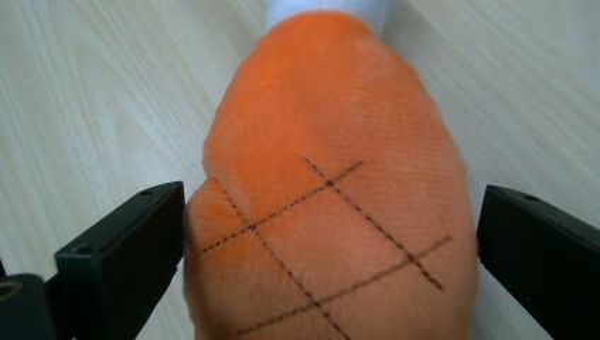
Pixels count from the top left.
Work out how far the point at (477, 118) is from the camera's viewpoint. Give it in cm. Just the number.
11.6
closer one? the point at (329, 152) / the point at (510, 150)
point at (329, 152)
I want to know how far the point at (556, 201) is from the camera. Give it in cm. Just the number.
10.8
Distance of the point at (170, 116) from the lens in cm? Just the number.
12.8
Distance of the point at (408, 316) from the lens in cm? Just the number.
6.2
